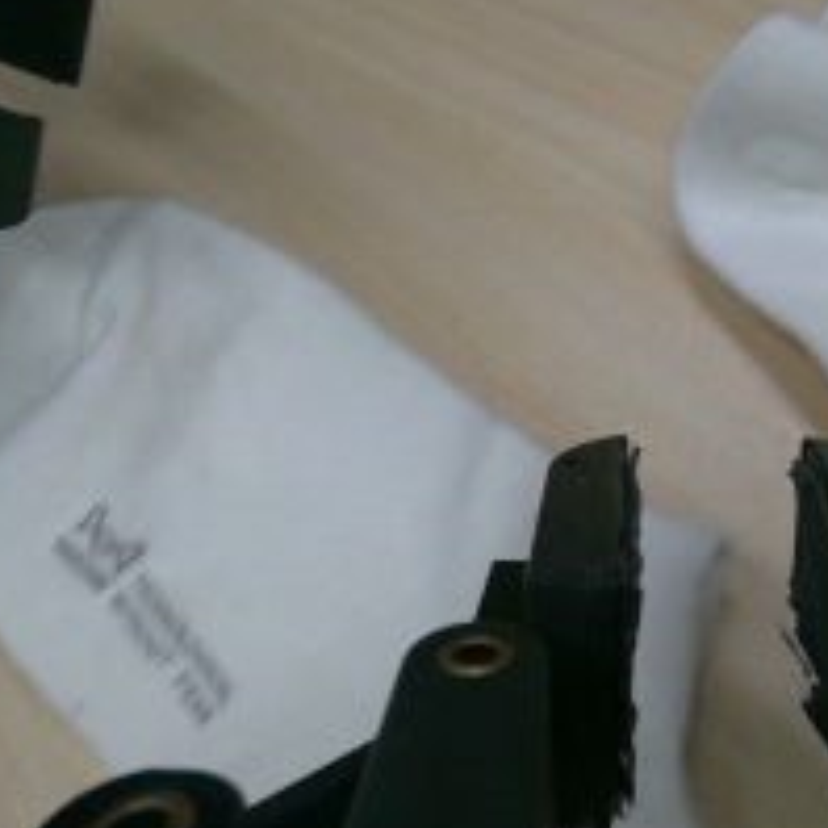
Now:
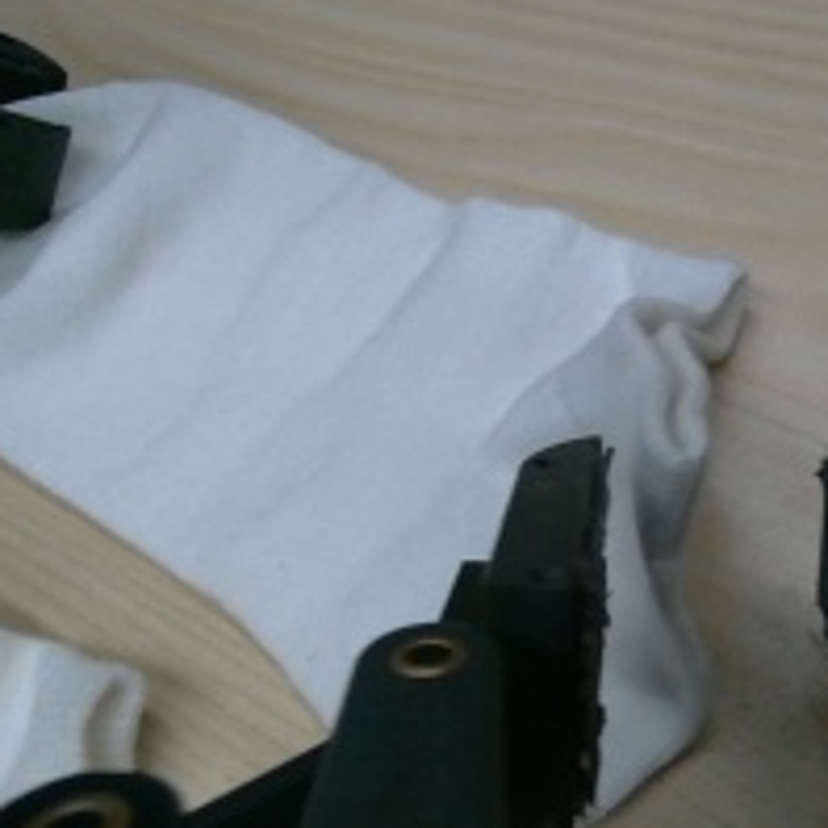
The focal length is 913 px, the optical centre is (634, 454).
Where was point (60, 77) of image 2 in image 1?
moved
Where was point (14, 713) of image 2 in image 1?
hidden
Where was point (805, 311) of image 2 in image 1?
out of view
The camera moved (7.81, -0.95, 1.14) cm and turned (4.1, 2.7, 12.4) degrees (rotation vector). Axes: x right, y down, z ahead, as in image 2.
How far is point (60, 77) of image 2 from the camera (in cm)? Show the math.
In image 1: it moved, so can't triangulate
Estimated depth ≈ 18.9 cm
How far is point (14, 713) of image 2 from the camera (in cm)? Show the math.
In image 1: hidden, so can't triangulate
Estimated depth ≈ 12.7 cm
